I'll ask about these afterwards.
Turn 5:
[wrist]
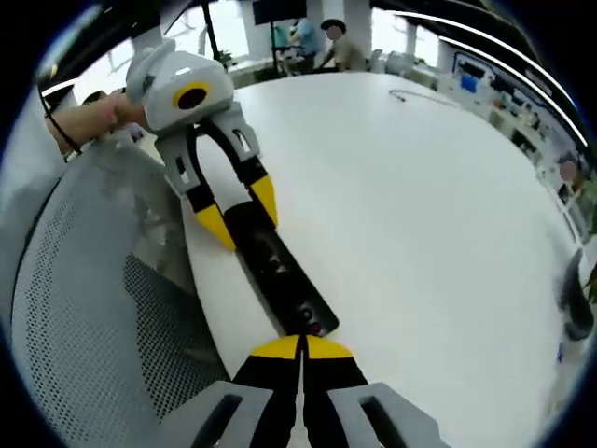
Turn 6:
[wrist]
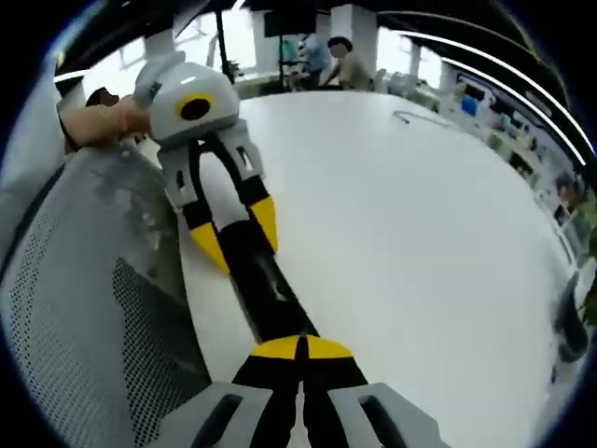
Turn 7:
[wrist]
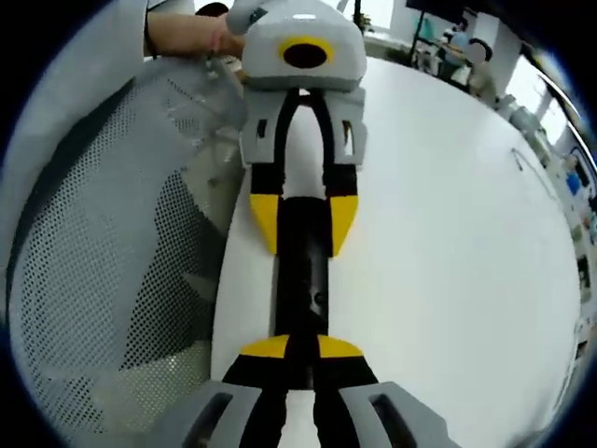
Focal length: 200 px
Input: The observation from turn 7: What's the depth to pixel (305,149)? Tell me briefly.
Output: Seen from the camera, pixel (305,149) lies at a depth of 209 millimetres.
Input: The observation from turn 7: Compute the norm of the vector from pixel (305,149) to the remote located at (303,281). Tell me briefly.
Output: The distance separating pixel (305,149) and the remote located at (303,281) is roughly 152 millimetres.
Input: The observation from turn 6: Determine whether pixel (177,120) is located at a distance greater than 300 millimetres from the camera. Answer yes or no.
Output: No.
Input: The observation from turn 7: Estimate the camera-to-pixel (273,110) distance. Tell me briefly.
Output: Pixel (273,110) lies at roughly 116 millimetres from the camera.
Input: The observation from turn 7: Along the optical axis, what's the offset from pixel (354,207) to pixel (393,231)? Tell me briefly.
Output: The difference in camera distance, pixel (393,231) minus pixel (354,207), is 36 millimetres.
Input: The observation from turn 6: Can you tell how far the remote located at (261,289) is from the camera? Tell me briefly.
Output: Measured from the camera, the remote located at (261,289) is 143 millimetres away.
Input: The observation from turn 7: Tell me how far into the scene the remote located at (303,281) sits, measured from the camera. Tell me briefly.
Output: The distance between the lens and the remote located at (303,281) is 136 millimetres.
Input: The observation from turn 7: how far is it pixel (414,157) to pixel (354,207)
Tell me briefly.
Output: The segment joining pixel (414,157) and pixel (354,207) has a length of 161 millimetres.
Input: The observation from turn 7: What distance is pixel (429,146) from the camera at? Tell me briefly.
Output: Seen from the camera, pixel (429,146) lies at a depth of 221 millimetres.
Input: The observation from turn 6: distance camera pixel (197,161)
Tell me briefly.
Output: Measured from the camera, pixel (197,161) is 161 millimetres away.
